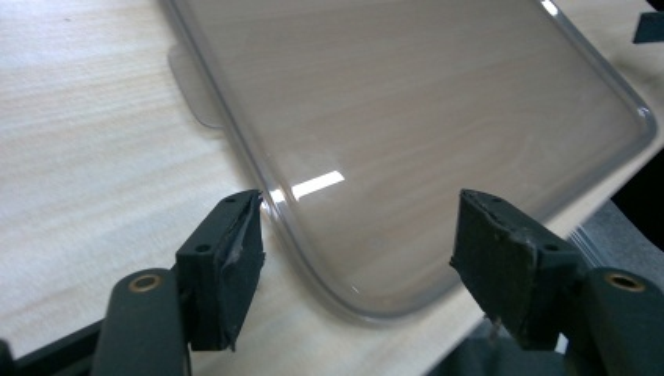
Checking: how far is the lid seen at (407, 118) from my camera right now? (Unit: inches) ~7.0in
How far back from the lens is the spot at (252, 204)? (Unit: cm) ~8.9cm
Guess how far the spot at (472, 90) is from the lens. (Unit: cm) ~21.0cm
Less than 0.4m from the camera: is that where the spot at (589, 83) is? yes
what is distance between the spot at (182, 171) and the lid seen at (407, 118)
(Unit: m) ~0.113m
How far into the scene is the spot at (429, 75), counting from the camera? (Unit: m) ~0.201m
